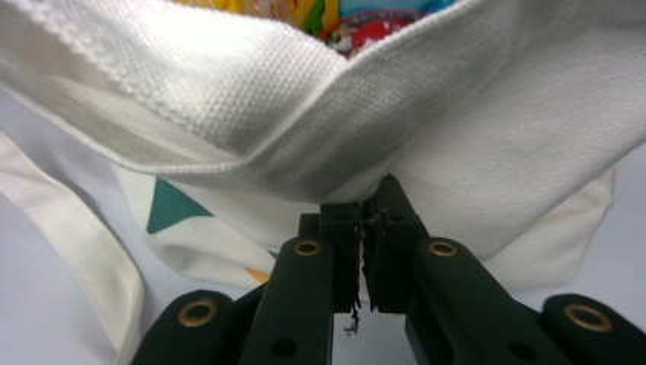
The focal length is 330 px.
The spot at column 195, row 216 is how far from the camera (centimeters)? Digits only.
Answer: 15.2
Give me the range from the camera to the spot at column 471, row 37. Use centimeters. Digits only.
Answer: 6.4
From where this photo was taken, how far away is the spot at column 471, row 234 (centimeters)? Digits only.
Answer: 10.4
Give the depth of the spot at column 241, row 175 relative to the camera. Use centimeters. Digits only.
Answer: 7.4
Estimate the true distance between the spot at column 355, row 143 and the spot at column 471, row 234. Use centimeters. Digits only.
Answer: 5.7
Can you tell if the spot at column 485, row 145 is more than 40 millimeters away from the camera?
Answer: yes
